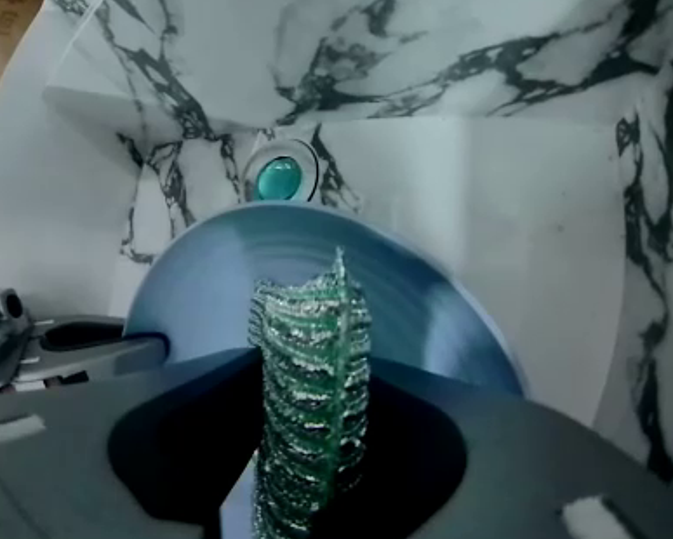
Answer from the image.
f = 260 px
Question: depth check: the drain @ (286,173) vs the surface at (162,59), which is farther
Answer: drain @ (286,173)

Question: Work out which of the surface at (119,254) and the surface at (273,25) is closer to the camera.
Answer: surface at (273,25)

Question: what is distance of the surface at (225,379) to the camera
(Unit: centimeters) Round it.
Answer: 8

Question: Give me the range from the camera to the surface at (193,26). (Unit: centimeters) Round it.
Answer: 7

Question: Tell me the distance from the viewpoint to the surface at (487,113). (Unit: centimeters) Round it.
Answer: 11

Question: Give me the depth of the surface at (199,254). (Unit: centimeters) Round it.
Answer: 15

